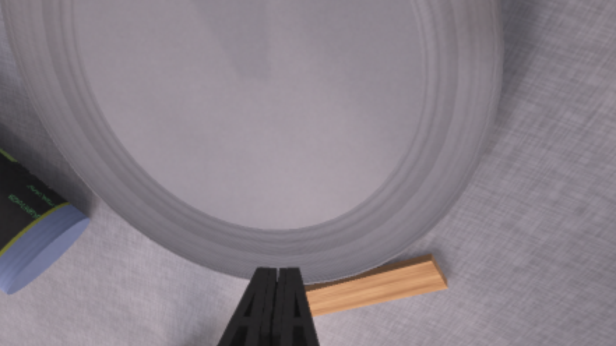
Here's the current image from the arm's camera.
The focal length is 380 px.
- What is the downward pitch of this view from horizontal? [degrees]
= 56
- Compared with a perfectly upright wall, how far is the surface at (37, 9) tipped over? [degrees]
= 60
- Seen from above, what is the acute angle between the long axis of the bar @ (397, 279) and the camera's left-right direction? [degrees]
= 33
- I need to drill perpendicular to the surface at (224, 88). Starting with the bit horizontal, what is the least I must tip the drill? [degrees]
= 90
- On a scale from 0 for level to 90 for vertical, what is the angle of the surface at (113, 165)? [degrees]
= 29
